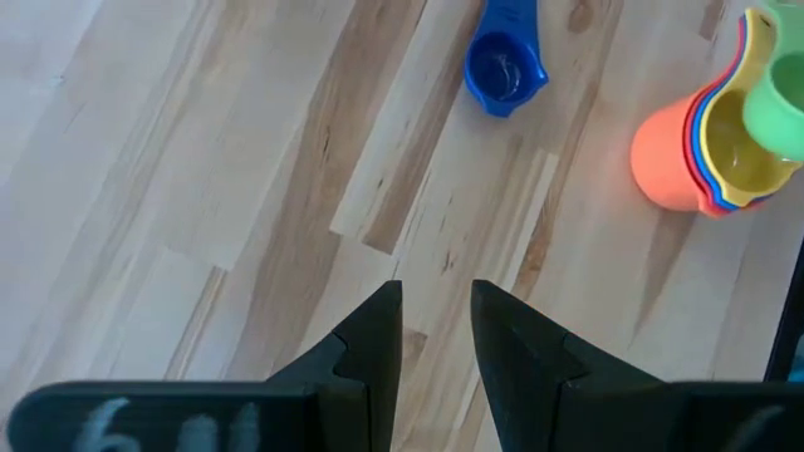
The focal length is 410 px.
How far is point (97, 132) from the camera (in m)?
0.24
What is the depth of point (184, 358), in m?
0.24
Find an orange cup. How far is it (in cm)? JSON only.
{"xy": [660, 168], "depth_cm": 27.4}
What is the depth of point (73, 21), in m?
0.24
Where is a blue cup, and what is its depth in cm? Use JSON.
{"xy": [504, 69], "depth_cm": 28.4}
